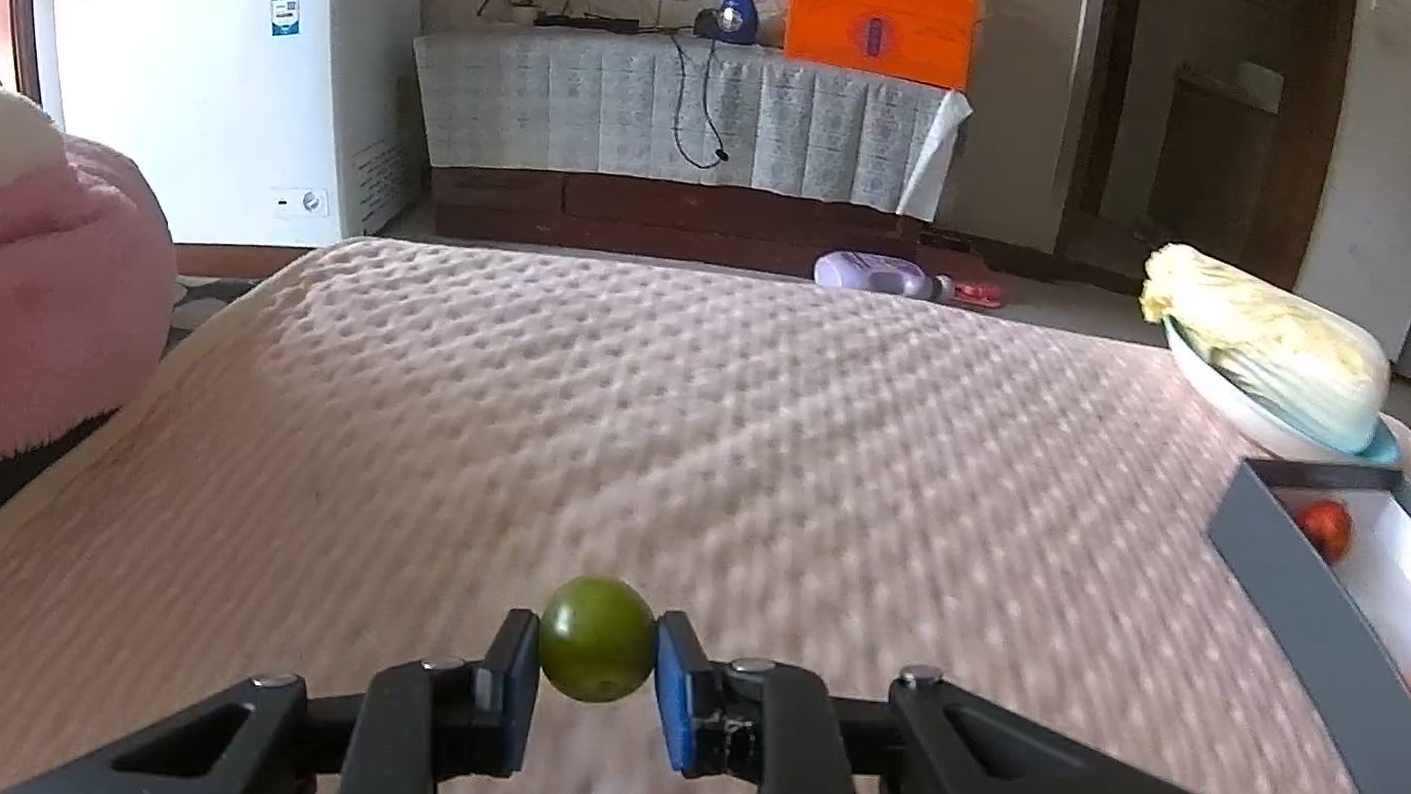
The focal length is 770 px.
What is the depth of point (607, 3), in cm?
177.1
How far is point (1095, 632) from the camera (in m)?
0.22
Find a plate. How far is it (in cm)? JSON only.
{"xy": [1211, 383], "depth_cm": 33.9}
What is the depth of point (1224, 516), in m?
0.25
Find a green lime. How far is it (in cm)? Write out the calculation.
Location: (597, 638)
Edges: (596, 577), (596, 702)
Apparent size = 702 − 577 = 125 px
Actual size ≈ 2.5 cm
Depth = focal length × actual size / apparent size = 770 × 2.5 / 125 = 15.4 cm
